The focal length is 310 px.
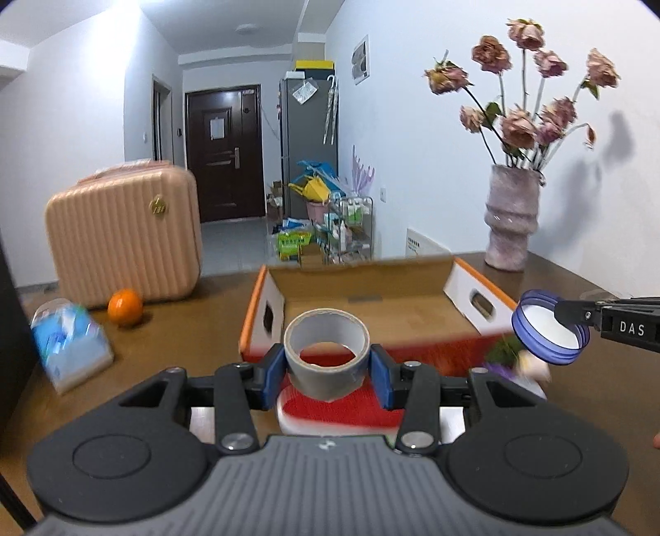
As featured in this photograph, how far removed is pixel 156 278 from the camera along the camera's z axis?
486 mm

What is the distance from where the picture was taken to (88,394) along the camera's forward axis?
0.28 metres

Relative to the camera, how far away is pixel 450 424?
224 mm

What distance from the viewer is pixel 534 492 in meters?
0.04

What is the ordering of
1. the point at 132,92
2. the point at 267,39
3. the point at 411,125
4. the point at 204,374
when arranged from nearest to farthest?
the point at 204,374 → the point at 411,125 → the point at 132,92 → the point at 267,39

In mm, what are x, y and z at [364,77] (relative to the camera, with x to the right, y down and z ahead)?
(268, -1464, 1947)

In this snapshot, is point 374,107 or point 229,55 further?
point 229,55

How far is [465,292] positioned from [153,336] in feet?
1.65

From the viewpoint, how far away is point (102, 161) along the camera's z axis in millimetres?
2036

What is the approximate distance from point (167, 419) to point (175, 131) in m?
4.68

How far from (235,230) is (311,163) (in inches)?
72.24

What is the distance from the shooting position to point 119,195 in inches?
16.41

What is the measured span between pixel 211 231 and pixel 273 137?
1.73 metres

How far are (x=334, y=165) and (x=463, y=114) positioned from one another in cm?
255.0

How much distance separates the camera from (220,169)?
14.331 ft

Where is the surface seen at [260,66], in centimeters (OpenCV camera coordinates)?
(-104.0, -319.3, 386.9)

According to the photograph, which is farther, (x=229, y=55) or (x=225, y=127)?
(x=225, y=127)

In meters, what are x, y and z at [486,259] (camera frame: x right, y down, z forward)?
(0.386, -0.036, 0.685)

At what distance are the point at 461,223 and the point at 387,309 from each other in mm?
870

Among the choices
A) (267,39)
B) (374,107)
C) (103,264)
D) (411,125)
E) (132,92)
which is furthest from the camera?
(267,39)

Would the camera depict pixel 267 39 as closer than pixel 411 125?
No

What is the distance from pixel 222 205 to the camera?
4577 mm

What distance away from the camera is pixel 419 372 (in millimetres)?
97
